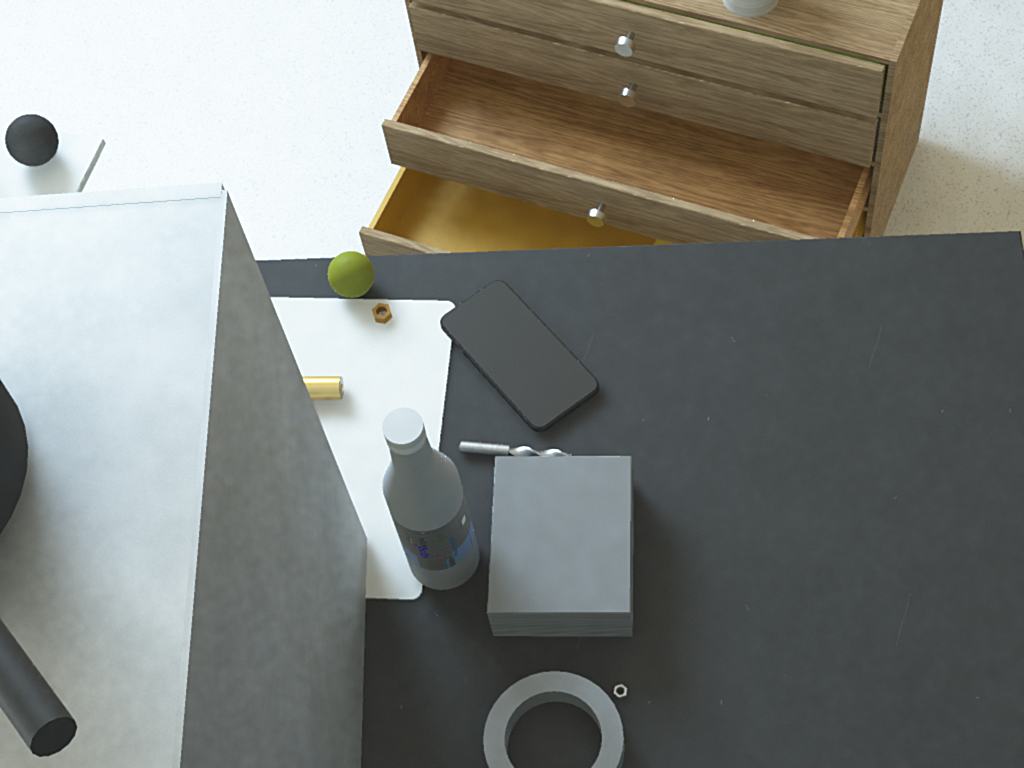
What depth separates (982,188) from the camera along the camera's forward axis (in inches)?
100.59

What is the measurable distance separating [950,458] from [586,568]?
1.080ft

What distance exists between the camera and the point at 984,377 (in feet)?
4.814

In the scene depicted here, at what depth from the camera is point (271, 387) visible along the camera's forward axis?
1.104 m

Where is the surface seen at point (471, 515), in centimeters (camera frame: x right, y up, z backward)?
(-3.4, -11.2, -144.8)

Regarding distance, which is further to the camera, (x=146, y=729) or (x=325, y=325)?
(x=325, y=325)

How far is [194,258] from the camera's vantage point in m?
0.993

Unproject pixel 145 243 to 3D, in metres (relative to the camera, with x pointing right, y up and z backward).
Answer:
(-0.216, 0.083, -1.002)

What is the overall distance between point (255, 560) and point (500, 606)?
35.9 cm

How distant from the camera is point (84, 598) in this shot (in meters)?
0.890

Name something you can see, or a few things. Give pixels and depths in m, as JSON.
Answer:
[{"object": "ball", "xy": [351, 274], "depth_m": 1.534}]

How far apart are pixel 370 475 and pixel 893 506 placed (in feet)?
1.457

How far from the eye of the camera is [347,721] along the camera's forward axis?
1.299 meters

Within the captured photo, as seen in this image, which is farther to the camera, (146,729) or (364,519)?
(364,519)

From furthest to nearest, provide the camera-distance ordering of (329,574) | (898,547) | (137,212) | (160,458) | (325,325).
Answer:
1. (325,325)
2. (898,547)
3. (329,574)
4. (137,212)
5. (160,458)

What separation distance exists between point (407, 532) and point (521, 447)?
179 mm

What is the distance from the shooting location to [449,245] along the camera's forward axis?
245.8 centimetres

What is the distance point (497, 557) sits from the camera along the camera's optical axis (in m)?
1.371
